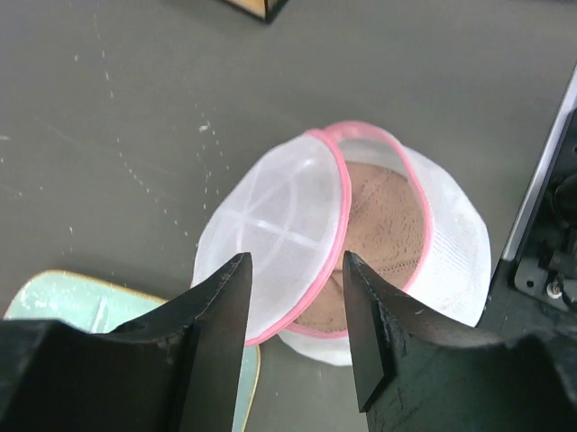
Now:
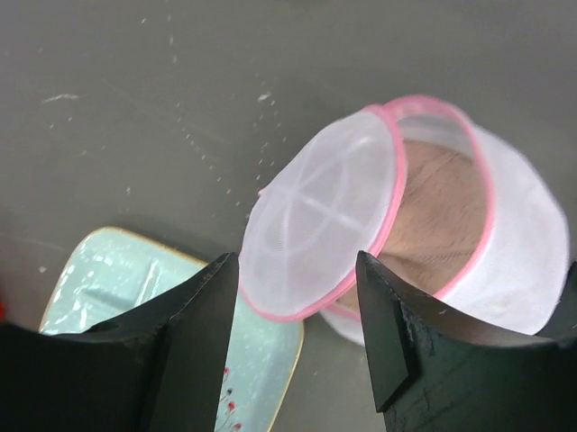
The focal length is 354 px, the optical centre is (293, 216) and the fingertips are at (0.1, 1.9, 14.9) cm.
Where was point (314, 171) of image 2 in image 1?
[262, 194]
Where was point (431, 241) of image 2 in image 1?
[378, 254]
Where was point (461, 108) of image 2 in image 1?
[390, 132]
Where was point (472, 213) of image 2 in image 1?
[411, 225]
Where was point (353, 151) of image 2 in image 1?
[299, 173]
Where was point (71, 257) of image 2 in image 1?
[11, 306]
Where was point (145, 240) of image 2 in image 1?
[92, 280]
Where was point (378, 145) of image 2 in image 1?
[322, 165]
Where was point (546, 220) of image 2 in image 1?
[471, 228]
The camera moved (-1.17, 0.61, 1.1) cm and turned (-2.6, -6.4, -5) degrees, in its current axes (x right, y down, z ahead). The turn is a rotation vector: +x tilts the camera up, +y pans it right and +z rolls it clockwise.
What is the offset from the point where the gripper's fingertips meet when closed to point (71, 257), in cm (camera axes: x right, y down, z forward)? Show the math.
In image 1: (11, 306)
Lens distortion: small
Without the rotation = (11, 306) rotated by (2.6, 6.4, 5) degrees = (67, 262)
Parallax in y = 262 - 257 = 5 px, too small to triangulate
Depth by eye ≈ 31.1 cm
Right of the camera ≈ -19.7 cm
Down from the camera ≈ 3.7 cm
From the fingertips = (right, down, depth) - fingertips = (-19.7, 3.7, 31.1) - (0.1, 1.9, 14.9) = (-19.8, 1.8, 16.2) cm
Between the fingers? no
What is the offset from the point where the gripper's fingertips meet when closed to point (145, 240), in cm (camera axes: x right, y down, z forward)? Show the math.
In image 1: (92, 280)
Lens distortion: small
Without the rotation = (92, 280) rotated by (2.6, 6.4, 5) degrees = (139, 246)
Parallax in x = 139 - 145 = -6 px, too small to triangulate
Depth by eye ≈ 30.5 cm
Right of the camera = (x - centre x) * depth / focal length = (145 - 293) * 30.5 / 354 = -12.8 cm
Down from the camera = (y - centre y) * depth / focal length = (240 - 216) * 30.5 / 354 = 2.1 cm
From the fingertips = (right, down, depth) - fingertips = (-12.8, 2.1, 30.5) - (0.1, 1.9, 14.9) = (-12.9, 0.2, 15.6) cm
Between the fingers? no
